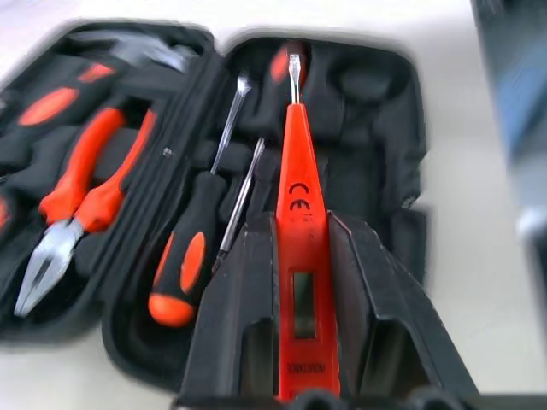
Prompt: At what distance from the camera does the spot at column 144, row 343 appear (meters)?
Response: 0.148 meters

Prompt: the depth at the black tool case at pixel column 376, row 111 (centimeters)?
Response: 21.9 centimeters

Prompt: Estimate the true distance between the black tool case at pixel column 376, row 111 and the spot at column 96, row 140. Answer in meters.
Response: 0.179 meters

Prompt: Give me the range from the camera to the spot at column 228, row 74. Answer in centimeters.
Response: 24.1 centimeters

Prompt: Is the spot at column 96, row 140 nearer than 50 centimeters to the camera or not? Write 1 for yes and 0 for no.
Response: 1

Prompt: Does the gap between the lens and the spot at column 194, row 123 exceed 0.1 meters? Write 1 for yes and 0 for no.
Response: 1

